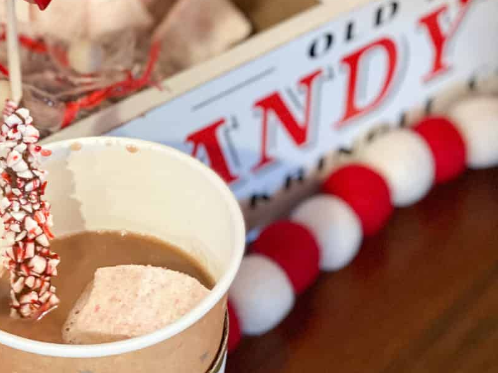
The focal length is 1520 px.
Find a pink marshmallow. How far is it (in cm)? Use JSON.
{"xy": [130, 303], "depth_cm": 45.7}
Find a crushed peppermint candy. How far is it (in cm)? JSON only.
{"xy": [25, 215], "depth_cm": 44.2}
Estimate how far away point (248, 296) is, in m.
0.561
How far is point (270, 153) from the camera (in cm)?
58.9
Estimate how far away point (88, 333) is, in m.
0.454
